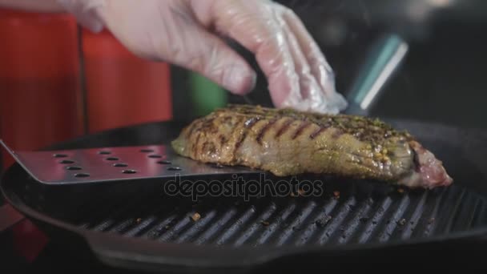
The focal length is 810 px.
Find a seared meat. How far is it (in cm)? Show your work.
Location: (309, 146)
Endpoints: (182, 131), (441, 163)
Size in pixels = sqrt((441 - 182)^2 + (163 - 131)^2) = 261 px
True size: about 17.0 cm
Depth = focal length * true size / size in pixels = 810 * 17.0 / 261 = 52.8 cm
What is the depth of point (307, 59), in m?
0.670
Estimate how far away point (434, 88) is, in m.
0.726
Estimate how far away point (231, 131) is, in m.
0.538
